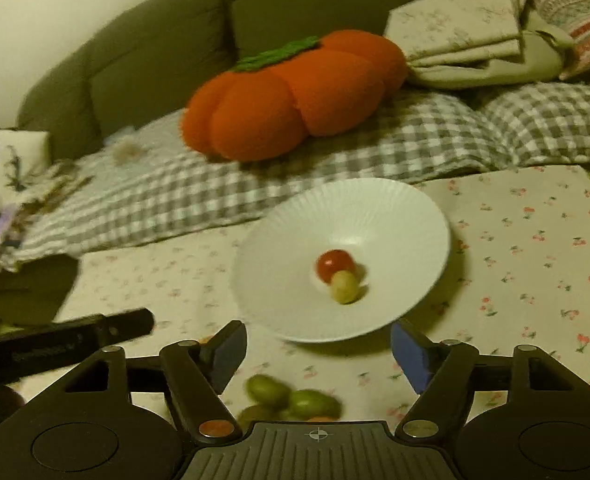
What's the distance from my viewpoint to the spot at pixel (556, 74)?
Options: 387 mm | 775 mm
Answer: 387 mm
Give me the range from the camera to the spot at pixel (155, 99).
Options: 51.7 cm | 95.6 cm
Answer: 95.6 cm
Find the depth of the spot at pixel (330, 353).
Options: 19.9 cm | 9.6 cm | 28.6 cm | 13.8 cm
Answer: 28.6 cm
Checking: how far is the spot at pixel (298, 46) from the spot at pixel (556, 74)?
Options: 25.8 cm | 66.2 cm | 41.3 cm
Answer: 41.3 cm
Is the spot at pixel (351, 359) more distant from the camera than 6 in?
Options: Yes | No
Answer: Yes
